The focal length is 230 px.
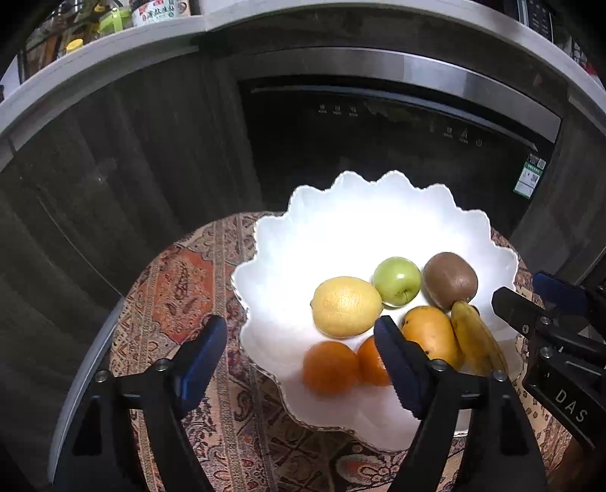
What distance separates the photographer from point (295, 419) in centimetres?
11.6

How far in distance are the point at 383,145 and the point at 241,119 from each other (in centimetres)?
29.4

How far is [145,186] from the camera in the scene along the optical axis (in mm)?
316

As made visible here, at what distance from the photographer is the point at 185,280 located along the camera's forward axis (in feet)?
0.907

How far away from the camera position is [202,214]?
1.551 feet

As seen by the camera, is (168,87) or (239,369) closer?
(239,369)

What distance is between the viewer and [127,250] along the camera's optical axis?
31.9 cm

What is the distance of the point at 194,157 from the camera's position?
39.4cm

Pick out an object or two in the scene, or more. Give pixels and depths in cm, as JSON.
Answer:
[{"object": "green apple", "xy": [397, 280], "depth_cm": 19.6}, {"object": "lemon", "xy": [347, 306], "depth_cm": 17.8}, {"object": "smaller orange", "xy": [373, 361], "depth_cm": 16.3}]

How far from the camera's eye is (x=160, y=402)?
51mm

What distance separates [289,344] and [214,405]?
9.9 cm

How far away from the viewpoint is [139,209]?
0.321m

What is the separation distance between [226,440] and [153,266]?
0.845 ft

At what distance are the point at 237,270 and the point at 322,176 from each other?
0.344 m

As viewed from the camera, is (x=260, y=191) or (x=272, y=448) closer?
(x=272, y=448)

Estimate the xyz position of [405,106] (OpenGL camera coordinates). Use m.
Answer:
(0.164, 0.236, -0.281)

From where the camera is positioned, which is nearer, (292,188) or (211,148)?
(211,148)

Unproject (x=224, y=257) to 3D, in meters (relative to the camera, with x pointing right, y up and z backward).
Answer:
(-0.098, 0.000, -0.295)
